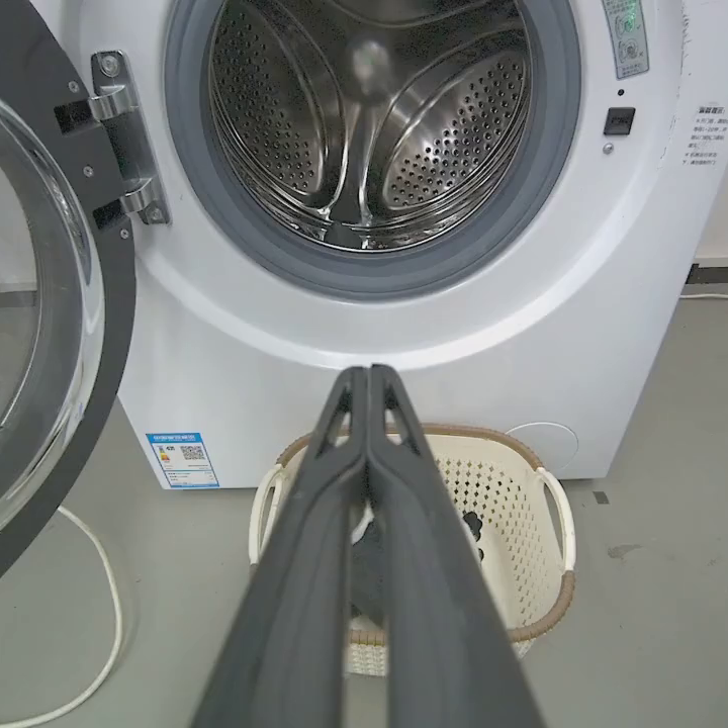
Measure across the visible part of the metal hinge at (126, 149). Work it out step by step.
Actual size ≈ 13.9 cm
Endpoints: (100, 53), (147, 223)
Size in pixels = √((147 - 100)² + (223 - 53)²) = 176 px
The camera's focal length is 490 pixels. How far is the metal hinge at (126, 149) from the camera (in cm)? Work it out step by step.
Depth = focal length · actual size / size in pixels = 490 · 13.9 / 176 = 38.7 cm
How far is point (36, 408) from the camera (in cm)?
33.4
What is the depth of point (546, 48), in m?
0.369
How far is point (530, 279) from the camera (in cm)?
49.0
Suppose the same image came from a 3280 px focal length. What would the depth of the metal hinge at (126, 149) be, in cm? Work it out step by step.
Depth = focal length · actual size / size in pixels = 3280 · 13.9 / 176 = 259.0 cm
